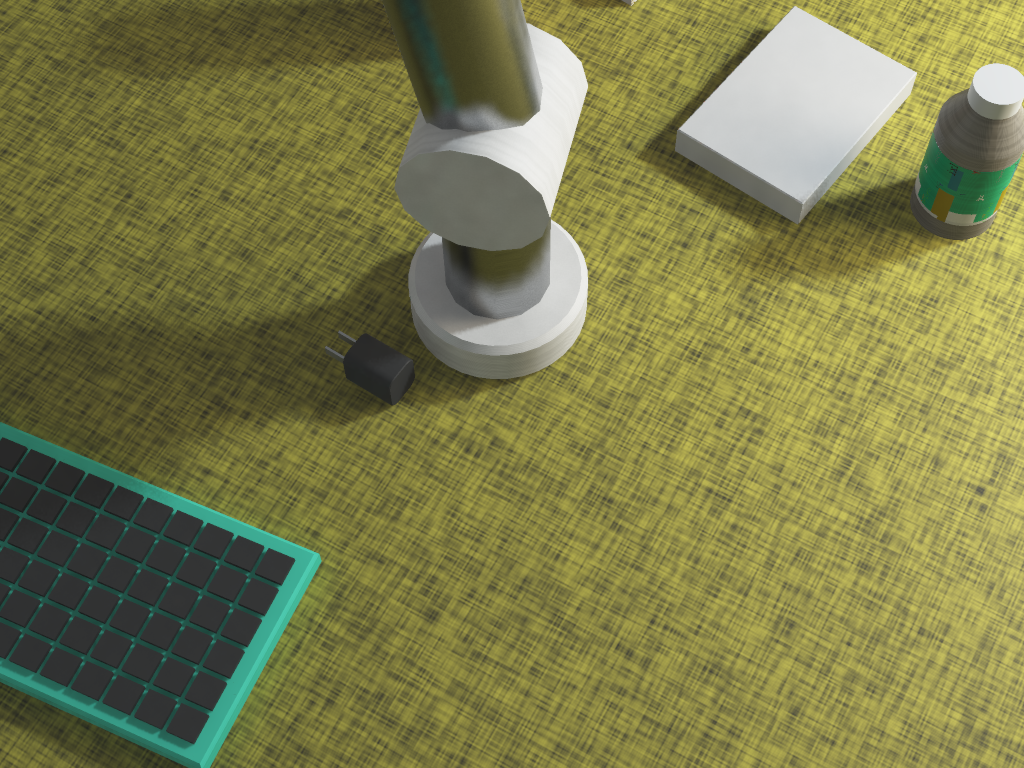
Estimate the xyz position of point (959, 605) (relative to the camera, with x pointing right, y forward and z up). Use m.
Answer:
(0.242, 0.848, -0.120)

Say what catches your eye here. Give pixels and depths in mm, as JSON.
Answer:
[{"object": "charger", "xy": [376, 367], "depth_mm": 894}]

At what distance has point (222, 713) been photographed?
80.9 cm

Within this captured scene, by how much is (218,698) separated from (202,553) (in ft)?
0.276

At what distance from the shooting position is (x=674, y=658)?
2.740 feet

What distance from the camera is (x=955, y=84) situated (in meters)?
1.029

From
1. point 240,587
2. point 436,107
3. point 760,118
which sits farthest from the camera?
point 760,118

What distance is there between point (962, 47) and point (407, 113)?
0.373m

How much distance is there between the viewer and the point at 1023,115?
0.899m

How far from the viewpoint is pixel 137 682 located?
817 mm

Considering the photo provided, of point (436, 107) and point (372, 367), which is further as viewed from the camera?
point (372, 367)

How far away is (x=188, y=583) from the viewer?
844 millimetres

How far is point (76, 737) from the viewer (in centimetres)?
81.7

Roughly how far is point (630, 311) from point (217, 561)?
0.286m

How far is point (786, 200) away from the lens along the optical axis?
3.161 feet

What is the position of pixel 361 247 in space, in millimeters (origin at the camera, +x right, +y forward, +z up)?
(-93, 970, 85)

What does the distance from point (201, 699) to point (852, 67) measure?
0.564 m

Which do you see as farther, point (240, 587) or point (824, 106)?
point (824, 106)
